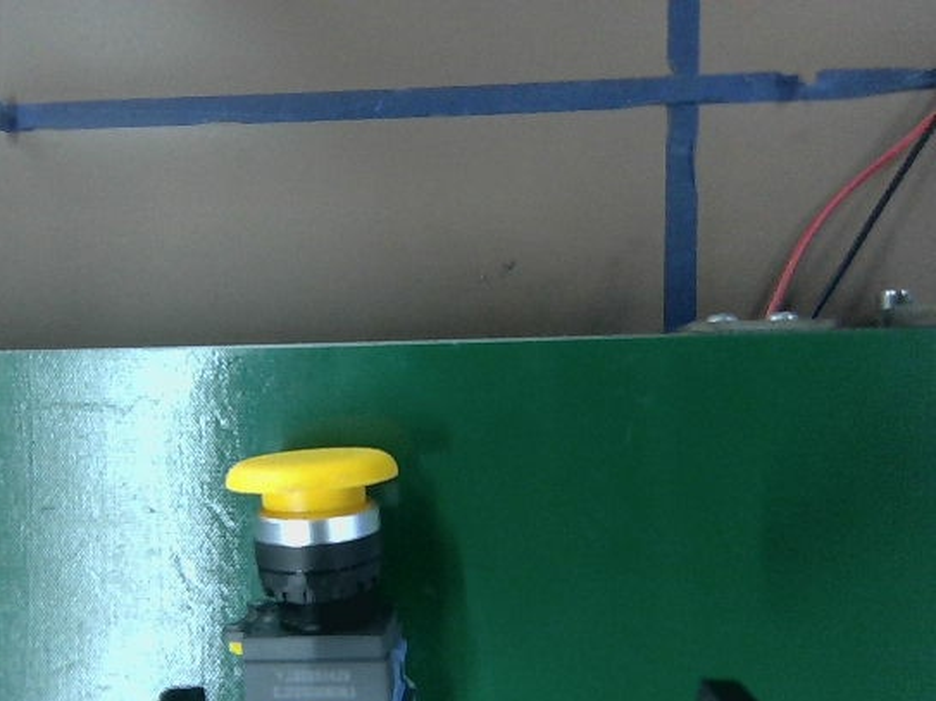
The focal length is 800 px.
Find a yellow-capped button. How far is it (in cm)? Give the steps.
Location: (321, 481)
Opposite edges: (230, 488), (392, 478)
Size in the image = sqrt((392 - 230)**2 + (488 - 478)**2) = 162 px
Actual size ~ 3.8 cm
Distance from the camera = focal length * actual size / size in the image = 800 * 3.8 / 162 = 18.8 cm
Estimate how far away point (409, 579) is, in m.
0.202
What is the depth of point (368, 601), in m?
0.182
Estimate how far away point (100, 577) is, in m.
0.212
